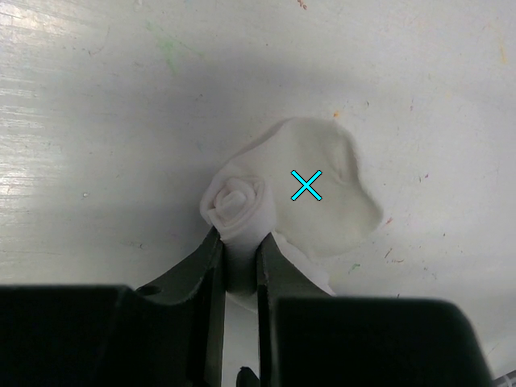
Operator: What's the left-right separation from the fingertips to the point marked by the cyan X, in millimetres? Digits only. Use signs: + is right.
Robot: 33
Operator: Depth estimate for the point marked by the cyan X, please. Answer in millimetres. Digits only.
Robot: 177
